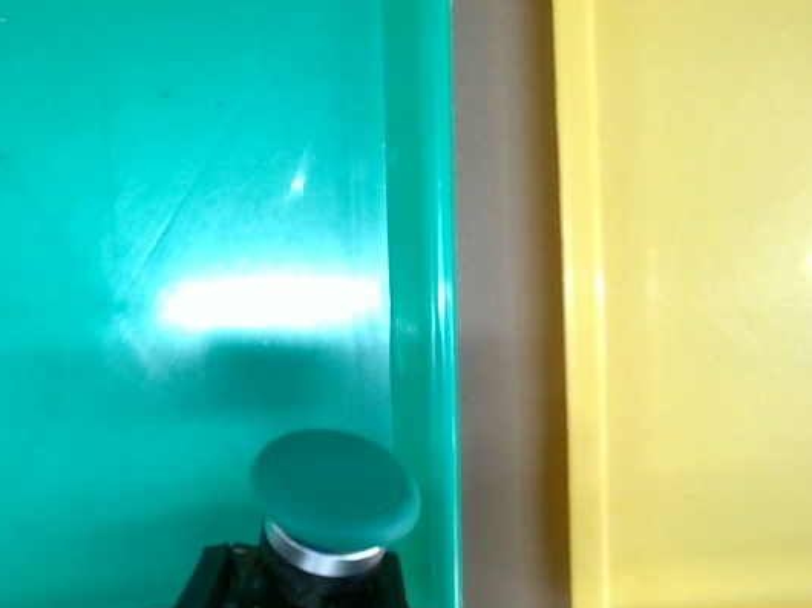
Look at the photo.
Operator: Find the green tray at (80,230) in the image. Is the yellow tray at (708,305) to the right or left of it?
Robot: right
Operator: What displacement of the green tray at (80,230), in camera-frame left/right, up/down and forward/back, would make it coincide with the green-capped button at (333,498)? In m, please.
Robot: 0.098 to the right / 0.082 down / 0.095 back
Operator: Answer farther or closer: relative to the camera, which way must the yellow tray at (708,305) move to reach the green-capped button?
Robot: closer
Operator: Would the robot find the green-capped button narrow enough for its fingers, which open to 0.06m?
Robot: Yes.
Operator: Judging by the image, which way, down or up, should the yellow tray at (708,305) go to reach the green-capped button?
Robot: down
